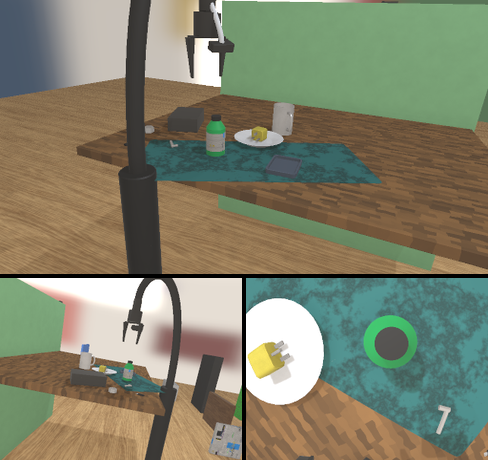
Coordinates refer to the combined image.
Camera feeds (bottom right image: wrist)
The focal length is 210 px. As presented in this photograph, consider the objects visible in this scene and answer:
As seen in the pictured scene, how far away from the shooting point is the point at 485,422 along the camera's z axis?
0.303 metres

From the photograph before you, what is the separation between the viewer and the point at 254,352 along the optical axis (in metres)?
0.270

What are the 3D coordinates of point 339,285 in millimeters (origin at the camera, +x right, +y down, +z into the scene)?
(-41, -125, 288)

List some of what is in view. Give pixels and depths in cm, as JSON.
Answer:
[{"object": "hex key", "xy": [444, 417], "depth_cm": 30.1}, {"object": "charger", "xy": [267, 358], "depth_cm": 27.0}, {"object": "plate", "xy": [297, 343], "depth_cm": 30.4}, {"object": "bottle", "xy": [390, 341], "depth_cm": 18.0}]

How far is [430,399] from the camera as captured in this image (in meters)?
0.306

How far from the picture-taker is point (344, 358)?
306 mm

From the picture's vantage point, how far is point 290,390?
1.018 feet

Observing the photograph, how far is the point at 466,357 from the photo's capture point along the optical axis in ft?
0.949

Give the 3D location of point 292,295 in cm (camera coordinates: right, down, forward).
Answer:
(-11.7, -11.7, 29.6)

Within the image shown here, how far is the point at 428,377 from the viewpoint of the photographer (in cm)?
30.0

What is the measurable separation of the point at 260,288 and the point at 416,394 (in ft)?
1.010

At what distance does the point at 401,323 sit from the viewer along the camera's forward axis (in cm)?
20.2
